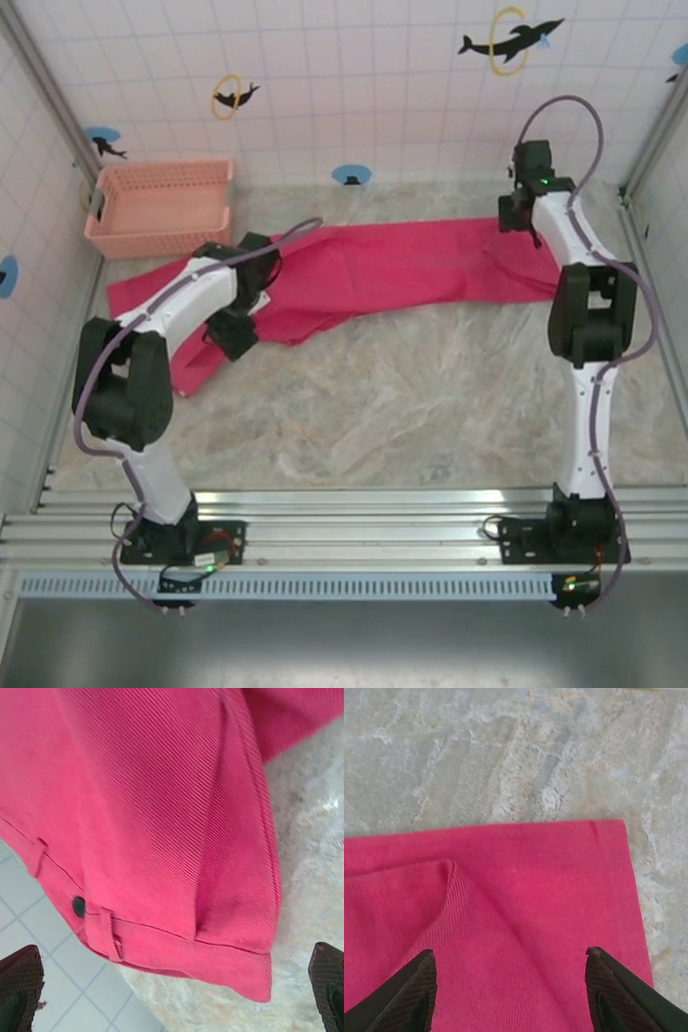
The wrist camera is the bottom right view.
The distance from the gripper fingertips to the leg hem at (610, 825) is what?
a) 10.1 inches
b) 5.2 inches
Answer: b)
